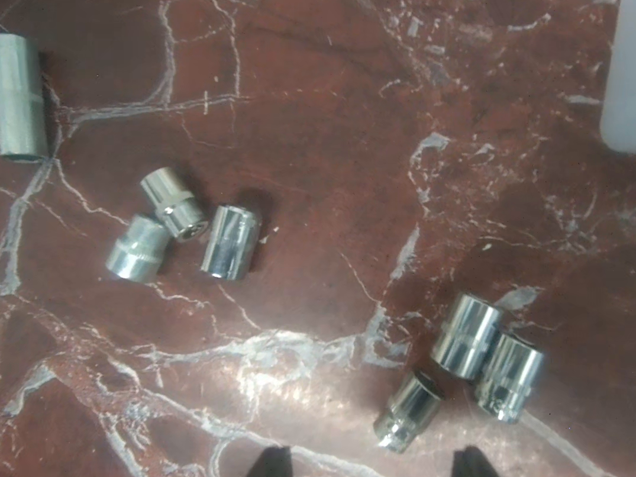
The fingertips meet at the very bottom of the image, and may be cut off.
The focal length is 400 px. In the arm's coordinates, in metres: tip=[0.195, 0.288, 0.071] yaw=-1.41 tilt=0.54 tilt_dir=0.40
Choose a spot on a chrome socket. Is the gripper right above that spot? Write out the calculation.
Chrome socket: at (416, 400)
Spot straight below the gripper: (390, 399)
Gap right in the picture ≈ 0.009 m
Gap up in the picture ≈ 0.002 m
Picture right, in the arm's axes = (cos(yaw), sin(yaw)) = (cos(-1.41), sin(-1.41)) = (0.160, -0.987)
Picture up, in the arm's axes = (-sin(yaw), cos(yaw)) = (0.987, 0.160)
Move = gap right * picture right + gap up * picture up = 0.009 * (0.160, -0.987) + 0.002 * (0.987, 0.160) = (0.003, -0.009) m
Goal = tip + move = (0.195, 0.288) + (0.003, -0.009) = (0.198, 0.279) m
Length of the move = sqrt(0.003^2 + (-0.009)^2) = 0.009 m
Lined up (within 0.02 m)? 0.009 < 0.02, so yes
